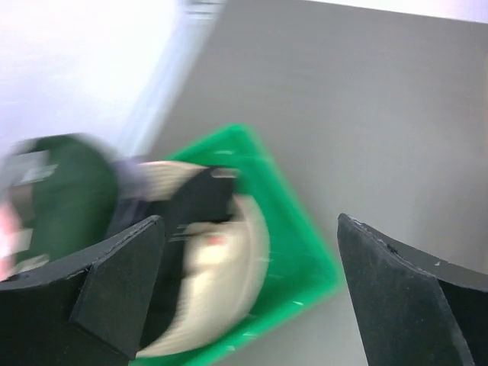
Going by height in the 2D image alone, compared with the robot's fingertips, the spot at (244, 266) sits lower.
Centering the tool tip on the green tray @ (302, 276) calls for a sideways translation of 0.065 meters right.
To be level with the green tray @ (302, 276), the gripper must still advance 0.068 meters.
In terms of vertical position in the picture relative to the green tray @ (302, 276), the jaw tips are further up.
